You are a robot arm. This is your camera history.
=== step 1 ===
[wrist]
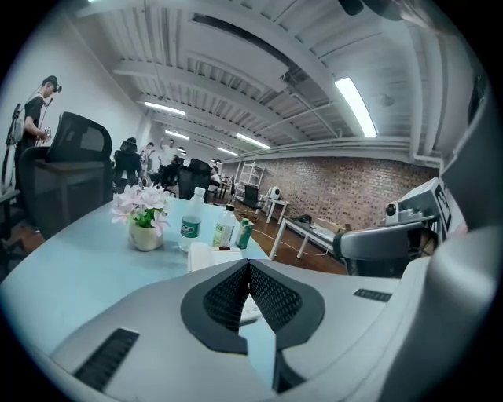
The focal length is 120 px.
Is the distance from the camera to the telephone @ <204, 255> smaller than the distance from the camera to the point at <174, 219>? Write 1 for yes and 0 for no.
1

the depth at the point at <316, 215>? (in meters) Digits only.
2.99

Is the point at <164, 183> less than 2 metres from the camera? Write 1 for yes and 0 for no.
0

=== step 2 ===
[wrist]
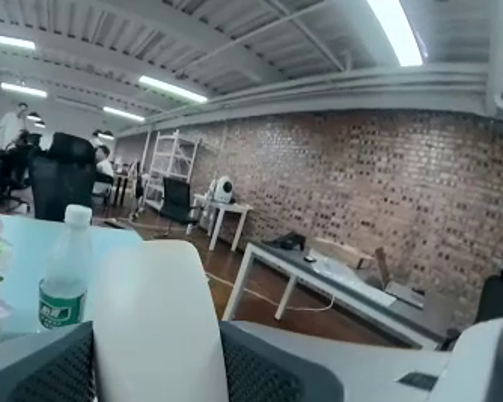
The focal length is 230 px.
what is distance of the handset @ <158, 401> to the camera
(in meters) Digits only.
0.06

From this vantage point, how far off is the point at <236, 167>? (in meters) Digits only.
4.36

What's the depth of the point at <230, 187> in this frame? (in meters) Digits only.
3.79

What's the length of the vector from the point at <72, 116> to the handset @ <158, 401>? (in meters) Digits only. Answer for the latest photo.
5.88

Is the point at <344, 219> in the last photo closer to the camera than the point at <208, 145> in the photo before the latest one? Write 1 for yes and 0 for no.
1

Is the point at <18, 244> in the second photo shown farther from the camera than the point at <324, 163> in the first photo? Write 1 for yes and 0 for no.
0

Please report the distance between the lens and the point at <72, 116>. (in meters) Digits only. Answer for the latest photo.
3.94

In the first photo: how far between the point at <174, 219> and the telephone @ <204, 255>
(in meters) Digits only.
0.39

